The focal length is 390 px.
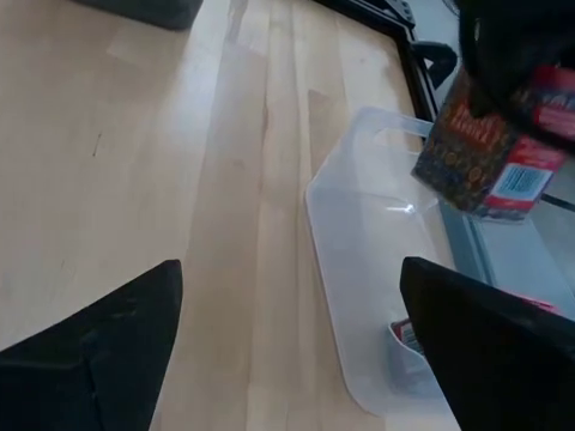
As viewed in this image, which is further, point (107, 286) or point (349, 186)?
point (349, 186)

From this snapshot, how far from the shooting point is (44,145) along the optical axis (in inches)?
9.37

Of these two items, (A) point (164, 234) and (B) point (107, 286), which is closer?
(B) point (107, 286)

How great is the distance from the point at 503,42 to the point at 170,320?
0.598 ft

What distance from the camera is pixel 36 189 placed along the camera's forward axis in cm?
22.1

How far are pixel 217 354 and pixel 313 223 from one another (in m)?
0.128

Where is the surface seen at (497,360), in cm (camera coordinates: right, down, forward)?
(3.8, 2.6, 7.4)

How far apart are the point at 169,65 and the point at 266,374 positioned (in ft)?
0.850

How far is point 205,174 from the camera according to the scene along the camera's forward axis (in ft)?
0.939

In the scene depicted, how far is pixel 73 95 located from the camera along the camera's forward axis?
0.268 metres

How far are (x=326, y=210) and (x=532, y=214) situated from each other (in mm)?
2330

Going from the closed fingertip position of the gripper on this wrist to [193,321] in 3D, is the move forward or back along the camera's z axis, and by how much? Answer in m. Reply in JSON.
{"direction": "forward", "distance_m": 0.116}

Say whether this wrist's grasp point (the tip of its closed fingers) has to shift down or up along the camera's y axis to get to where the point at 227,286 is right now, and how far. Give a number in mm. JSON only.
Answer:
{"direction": "down", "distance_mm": 27}

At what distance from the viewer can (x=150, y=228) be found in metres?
0.243

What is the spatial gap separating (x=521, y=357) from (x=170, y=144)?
262 millimetres

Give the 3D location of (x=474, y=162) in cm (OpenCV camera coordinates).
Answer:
(10.8, -3.1, 23.8)

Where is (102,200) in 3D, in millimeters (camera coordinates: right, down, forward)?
(-117, -9, 237)

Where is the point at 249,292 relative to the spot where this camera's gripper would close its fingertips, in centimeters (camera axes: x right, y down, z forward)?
(-2.6, 3.1, 14.3)

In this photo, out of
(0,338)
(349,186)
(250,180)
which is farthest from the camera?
(349,186)

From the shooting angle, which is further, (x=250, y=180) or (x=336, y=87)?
(x=336, y=87)

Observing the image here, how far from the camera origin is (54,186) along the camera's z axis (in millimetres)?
227

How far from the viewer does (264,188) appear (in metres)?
0.305

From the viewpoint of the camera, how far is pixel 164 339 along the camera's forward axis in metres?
0.091

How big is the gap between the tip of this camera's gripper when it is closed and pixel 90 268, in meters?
0.153

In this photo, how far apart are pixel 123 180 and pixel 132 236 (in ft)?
0.138

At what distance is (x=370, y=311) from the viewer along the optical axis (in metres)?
0.290

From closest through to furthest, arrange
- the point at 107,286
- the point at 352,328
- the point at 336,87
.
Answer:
the point at 107,286
the point at 352,328
the point at 336,87
